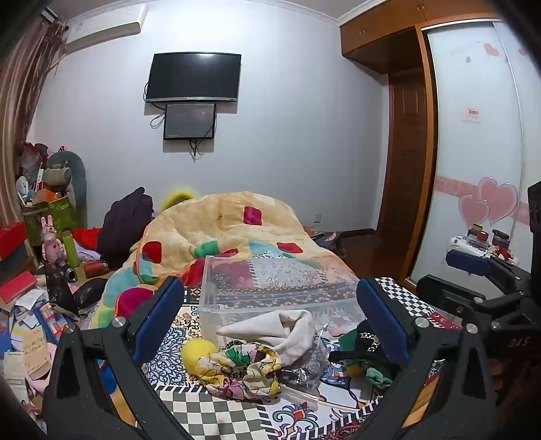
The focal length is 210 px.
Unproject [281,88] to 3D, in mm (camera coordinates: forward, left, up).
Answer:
(1573, -91, 1143)

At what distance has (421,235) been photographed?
1.171 meters

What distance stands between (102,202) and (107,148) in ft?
1.512

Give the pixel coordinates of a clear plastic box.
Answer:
[271,287]

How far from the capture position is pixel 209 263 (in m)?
0.345

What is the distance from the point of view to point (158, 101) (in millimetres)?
1244

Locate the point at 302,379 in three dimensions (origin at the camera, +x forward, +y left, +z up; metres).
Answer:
(0.175, -0.034, -0.175)

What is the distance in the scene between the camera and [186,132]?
1.375 metres

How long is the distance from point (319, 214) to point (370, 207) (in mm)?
778

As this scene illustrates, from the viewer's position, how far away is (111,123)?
117.3 cm

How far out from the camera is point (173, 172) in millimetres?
1507

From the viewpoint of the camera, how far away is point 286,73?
1.537 m

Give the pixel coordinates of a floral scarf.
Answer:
[243,369]

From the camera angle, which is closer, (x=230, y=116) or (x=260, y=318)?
(x=260, y=318)

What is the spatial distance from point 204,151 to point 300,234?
3.543 feet

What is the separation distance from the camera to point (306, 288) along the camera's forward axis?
0.433 meters

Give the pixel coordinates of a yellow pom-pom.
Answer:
(198,352)

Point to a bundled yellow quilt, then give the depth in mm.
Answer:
(220, 226), 844 mm

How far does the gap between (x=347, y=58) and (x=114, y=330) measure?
254.9 cm

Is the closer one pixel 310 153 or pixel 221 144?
pixel 221 144

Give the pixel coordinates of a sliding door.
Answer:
[473,135]

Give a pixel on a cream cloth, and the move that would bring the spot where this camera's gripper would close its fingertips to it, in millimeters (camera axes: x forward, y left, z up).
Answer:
[281, 328], offset (73, -11, -84)

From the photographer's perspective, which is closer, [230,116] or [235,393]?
[235,393]
